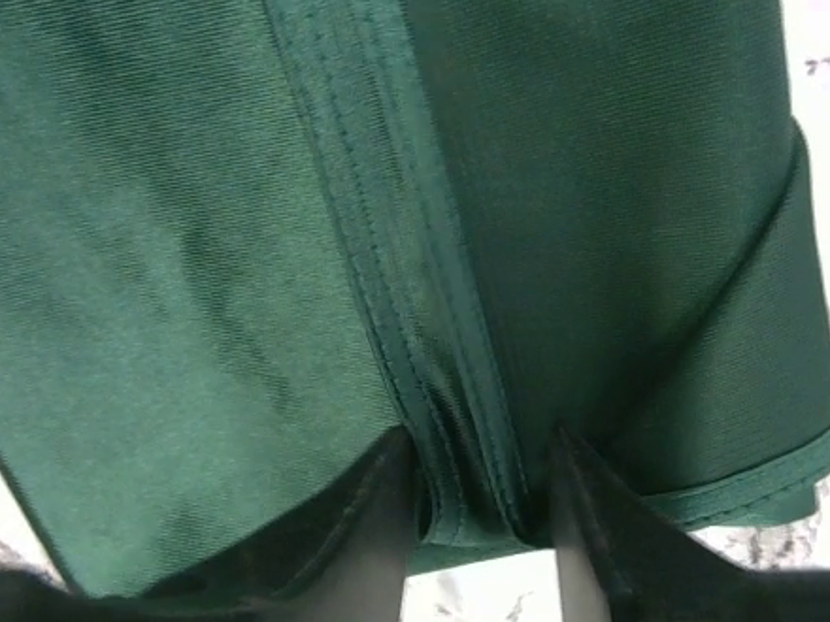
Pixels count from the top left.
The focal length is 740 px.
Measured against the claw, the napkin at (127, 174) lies left.
